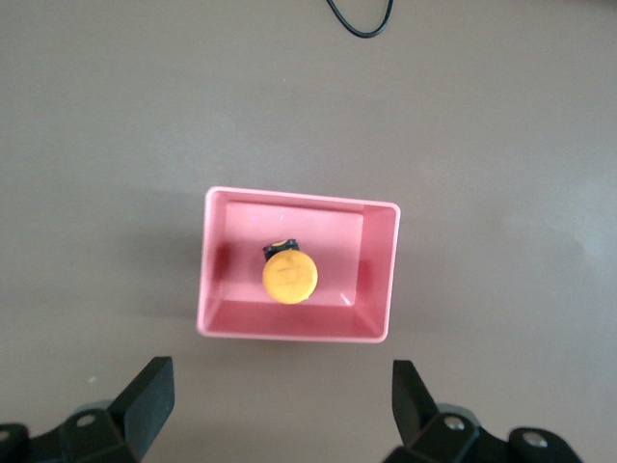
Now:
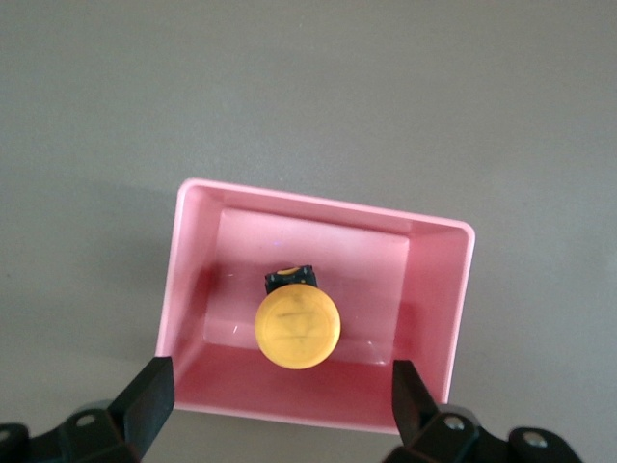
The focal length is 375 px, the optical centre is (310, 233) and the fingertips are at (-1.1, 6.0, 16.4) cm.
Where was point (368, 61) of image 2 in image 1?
[326, 87]
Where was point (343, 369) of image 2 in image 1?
[322, 309]
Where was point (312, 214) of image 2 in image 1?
[293, 203]
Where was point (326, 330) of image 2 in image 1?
[308, 277]
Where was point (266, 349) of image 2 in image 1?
[271, 292]
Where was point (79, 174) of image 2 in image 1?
[117, 183]
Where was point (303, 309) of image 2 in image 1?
[293, 265]
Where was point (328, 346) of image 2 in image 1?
[310, 287]
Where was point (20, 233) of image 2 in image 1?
[77, 231]
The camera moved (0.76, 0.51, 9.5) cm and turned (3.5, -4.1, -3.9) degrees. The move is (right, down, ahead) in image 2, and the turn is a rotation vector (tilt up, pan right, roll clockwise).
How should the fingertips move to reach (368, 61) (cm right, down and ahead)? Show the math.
Same point in image 1: (326, 87)
Lens distortion: small
Without the rotation = (326, 87) rotated by (-3.5, 4.1, 3.9) degrees = (361, 114)
Parallax in y = 114 - 61 = 53 px
Pixels from centre = 114 - 233 = -119 px
Depth = (focal length * move down - pixels from centre * move ahead) / parallax = (375 * 0.51 - (-119) * 9.5) / 53 = (191.25 - (-1130.5)) / 53 = 1321.75 / 53 = 24.9 cm
Right of the camera = (x - centre x) * depth / focal length = (368 - 310) * 24.9 / 375 = 3.9 cm
Down from the camera = (y - centre y) * depth / focal length = (61 - 233) * 24.9 / 375 = -11.4 cm
From the fingertips = (right, down, depth) - fingertips = (3.9, -11.4, 24.9) - (-1.1, 6.0, 16.4) = (5.0, -17.4, 8.5) cm
If I closed now, would that point be between the fingertips? no
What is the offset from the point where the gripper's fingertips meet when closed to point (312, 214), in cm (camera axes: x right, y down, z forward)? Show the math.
Same point in image 1: (293, 203)
Lens distortion: small
Without the rotation = (293, 203) rotated by (-3.5, 4.1, 3.9) degrees = (321, 226)
Parallax in y = 226 - 214 = 12 px
Pixels from centre = 226 - 233 = -7 px
Depth = (focal length * move down - pixels from centre * move ahead) / parallax = (375 * 0.51 - (-7) * 9.5) / 12 = (191.25 - (-66.5)) / 12 = 257.75 / 12 = 21.5 cm
Right of the camera = (x - centre x) * depth / focal length = (312 - 310) * 21.5 / 375 = 0.1 cm
Down from the camera = (y - centre y) * depth / focal length = (214 - 233) * 21.5 / 375 = -1.1 cm
From the fingertips = (right, down, depth) - fingertips = (0.1, -1.1, 21.5) - (-1.1, 6.0, 16.4) = (1.2, -7.1, 5.1) cm
If I closed now, would that point be between the fingertips? no
